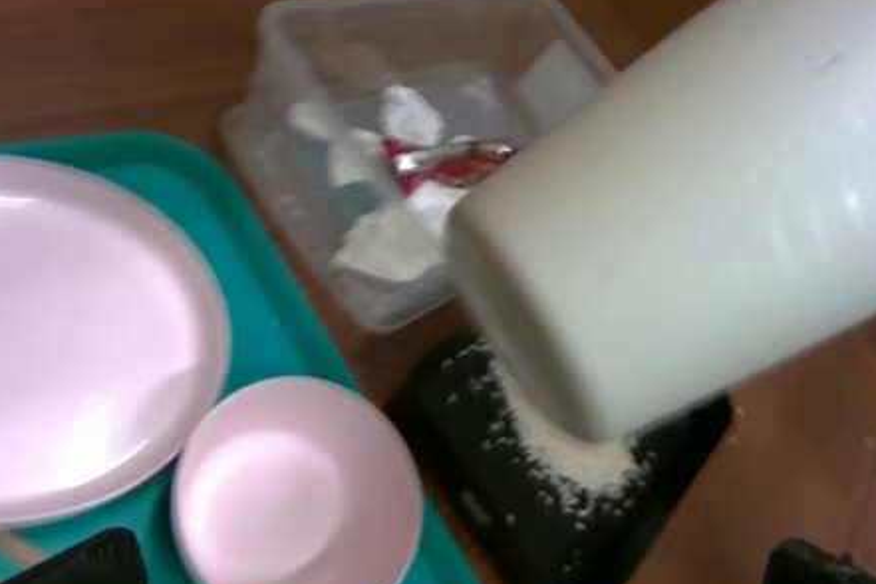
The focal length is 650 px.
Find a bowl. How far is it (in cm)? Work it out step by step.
Position in the image: (298, 499)
Endpoints: (173, 507), (422, 507)
Size in pixels = 422 - 173 = 249 px
Actual size ~ 11.7 cm
Depth = focal length * actual size / size in pixels = 650 * 11.7 / 249 = 30.5 cm
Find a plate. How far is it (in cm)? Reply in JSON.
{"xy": [24, 330], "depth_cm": 31.1}
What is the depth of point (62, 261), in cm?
33.5
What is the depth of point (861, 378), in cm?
79.9
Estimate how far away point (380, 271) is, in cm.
42.9
